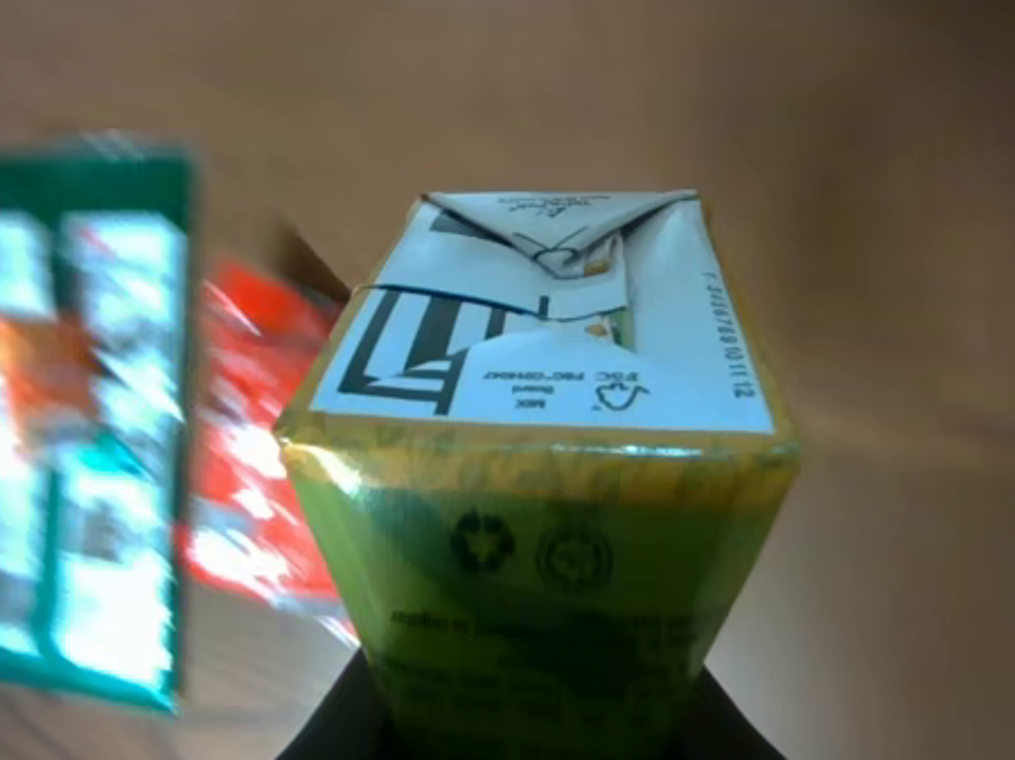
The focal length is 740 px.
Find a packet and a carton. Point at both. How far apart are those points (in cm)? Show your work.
Packet: pixel (77, 228), depth: about 38.9 cm
Carton: pixel (540, 438), depth: about 5.0 cm
Offset in the image plane: about 24.7 cm
Depth offset = 38.9 - 5.0 = 33.9 cm
Distance = sqrt(offset in the image plane^2 + depth offset^2) = sqrt(24.7^2 + 33.9^2) = 41.9 cm
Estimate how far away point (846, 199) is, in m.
0.302
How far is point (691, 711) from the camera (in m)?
0.064
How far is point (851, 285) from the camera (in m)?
0.304
